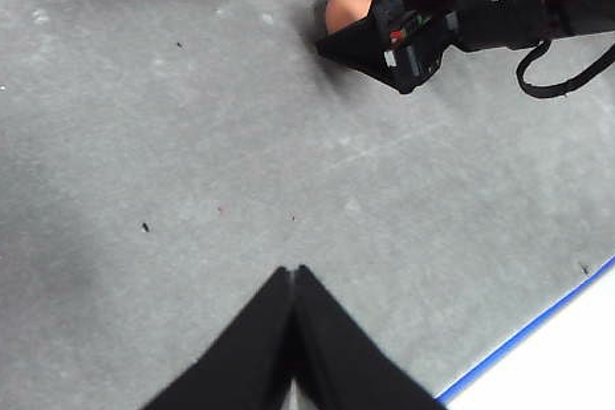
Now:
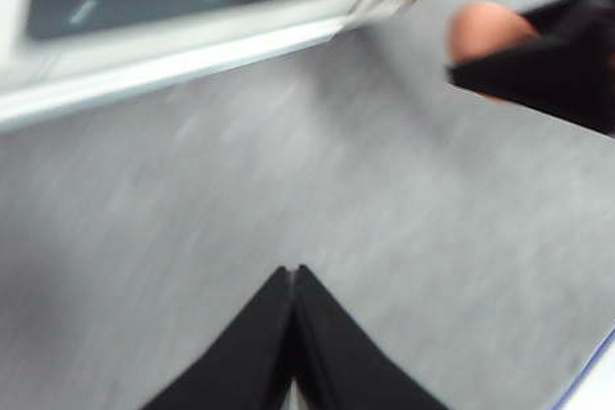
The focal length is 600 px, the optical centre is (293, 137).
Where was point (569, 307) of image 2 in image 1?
[584, 219]
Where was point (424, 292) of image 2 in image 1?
[442, 188]
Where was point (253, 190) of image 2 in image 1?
[284, 76]
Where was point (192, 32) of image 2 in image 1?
out of view
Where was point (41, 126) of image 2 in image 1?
out of view
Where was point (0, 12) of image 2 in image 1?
out of view
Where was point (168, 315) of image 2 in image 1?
[198, 175]
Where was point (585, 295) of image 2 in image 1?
[601, 210]
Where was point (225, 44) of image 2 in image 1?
out of view
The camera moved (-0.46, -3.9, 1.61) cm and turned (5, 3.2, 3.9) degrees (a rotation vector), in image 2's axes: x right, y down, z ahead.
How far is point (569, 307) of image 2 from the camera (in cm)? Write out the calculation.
Same point in image 1: (584, 219)
Lens distortion: small
Without the rotation = (584, 219) rotated by (-5, -3.2, -3.9) degrees = (554, 252)
Disparity in y = 252 − 307 = -55 px
Pixels from centre = 252 − 137 = 115 px
Depth = (focal length × move down − pixels from centre × move ahead) / disparity = (600 × (-3.9) − 115 × 1.61) / (-55) = (-2340 − 185.15) / (-55) = -2525.15 / (-55) = 45.9 cm
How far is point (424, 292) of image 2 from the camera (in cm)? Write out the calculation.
Same point in image 1: (442, 188)
Lens distortion: small
Without the rotation = (442, 188) rotated by (-5, -3.2, -3.9) degrees = (413, 231)
Disparity in y = 231 − 292 = -61 px
Pixels from centre = 231 − 137 = 94 px
Depth = (focal length × move down − pixels from centre × move ahead) / disparity = (600 × (-3.9) − 94 × 1.61) / (-61) = (-2340 − 151.34) / (-61) = -2491.34 / (-61) = 40.8 cm
